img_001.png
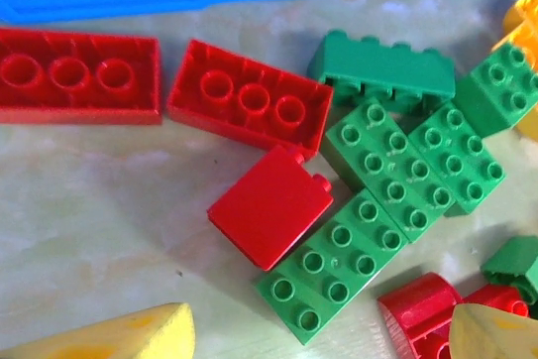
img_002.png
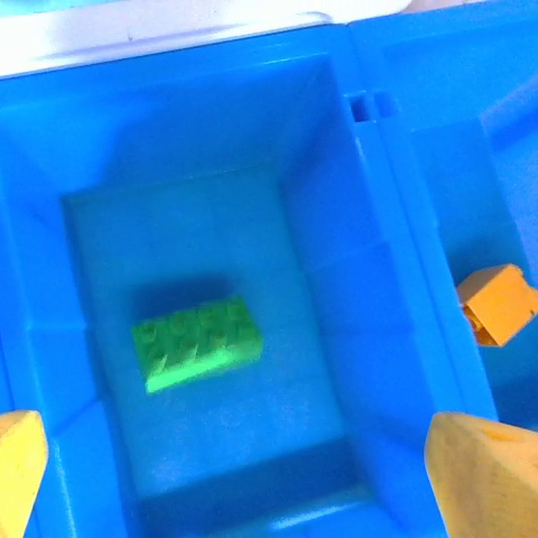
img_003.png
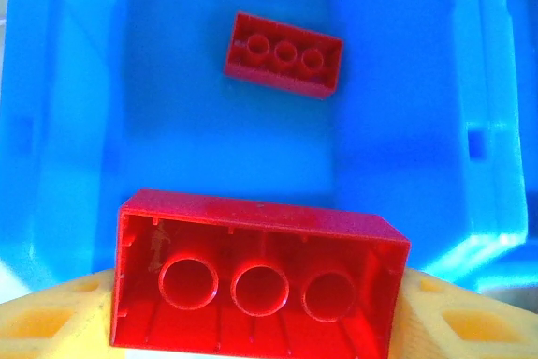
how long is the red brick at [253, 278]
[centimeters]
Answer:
6.2 cm
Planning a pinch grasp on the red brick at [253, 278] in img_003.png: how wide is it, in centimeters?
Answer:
3.5 cm
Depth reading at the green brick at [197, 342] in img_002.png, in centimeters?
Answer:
22.5 cm
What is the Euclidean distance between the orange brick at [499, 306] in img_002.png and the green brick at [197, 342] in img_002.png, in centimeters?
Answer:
17.4 cm
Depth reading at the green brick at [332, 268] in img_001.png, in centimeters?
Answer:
16.2 cm
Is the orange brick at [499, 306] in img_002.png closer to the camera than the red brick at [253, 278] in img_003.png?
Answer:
No
